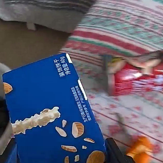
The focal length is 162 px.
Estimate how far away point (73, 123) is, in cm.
10.7
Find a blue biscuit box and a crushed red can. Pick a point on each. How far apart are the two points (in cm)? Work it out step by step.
Blue biscuit box: at (51, 117), depth ≈ 10.9 cm
Crushed red can: at (142, 73), depth ≈ 14.8 cm
Gap across the image ≈ 9.7 cm
Depth gap = 14.8 - 10.9 = 3.9 cm
Distance = sqrt(gap across the image^2 + depth gap^2) = sqrt(9.7^2 + 3.9^2) = 10.5 cm
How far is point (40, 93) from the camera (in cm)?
11.5
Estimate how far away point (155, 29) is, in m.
0.220
